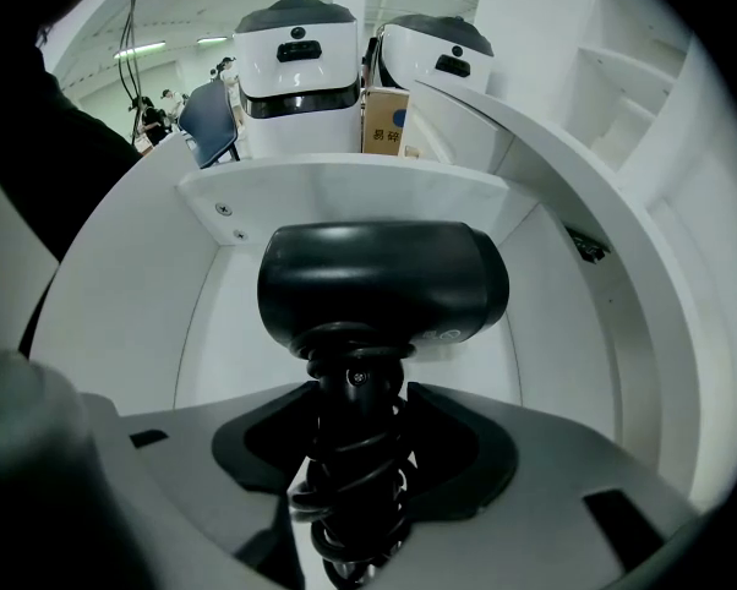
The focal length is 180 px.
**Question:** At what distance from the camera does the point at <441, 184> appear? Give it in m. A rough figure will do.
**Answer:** roughly 0.11 metres

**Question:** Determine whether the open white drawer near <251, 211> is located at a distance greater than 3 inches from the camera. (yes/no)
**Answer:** yes

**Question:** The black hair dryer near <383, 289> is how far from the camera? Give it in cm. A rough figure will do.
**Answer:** roughly 9 centimetres

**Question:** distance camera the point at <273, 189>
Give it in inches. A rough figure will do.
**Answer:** roughly 4 inches

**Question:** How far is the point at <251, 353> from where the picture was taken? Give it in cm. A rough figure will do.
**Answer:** roughly 12 centimetres

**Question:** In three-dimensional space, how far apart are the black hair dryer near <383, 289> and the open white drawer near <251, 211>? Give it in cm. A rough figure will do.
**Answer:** roughly 12 centimetres

